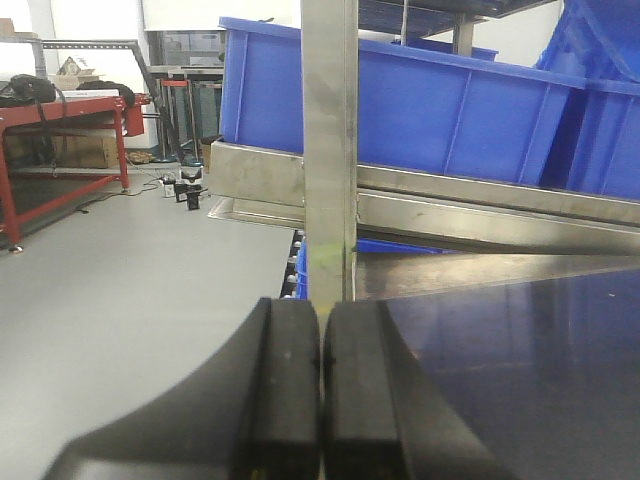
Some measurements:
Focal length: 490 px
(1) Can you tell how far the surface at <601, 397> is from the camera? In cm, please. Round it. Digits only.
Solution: 33
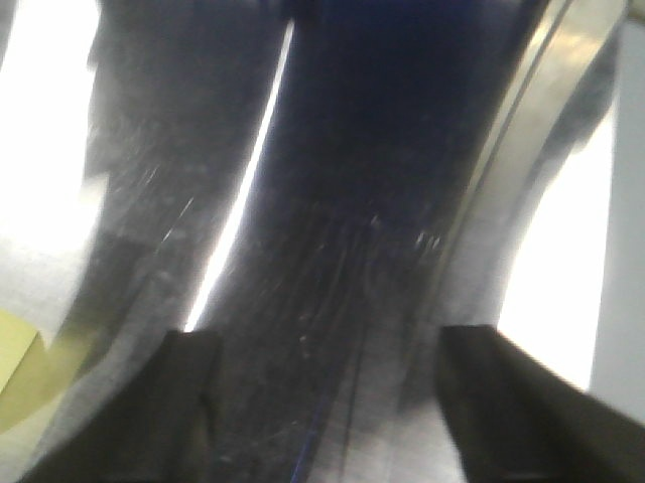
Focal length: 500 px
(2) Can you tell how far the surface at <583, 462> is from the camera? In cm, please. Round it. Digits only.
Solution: 6
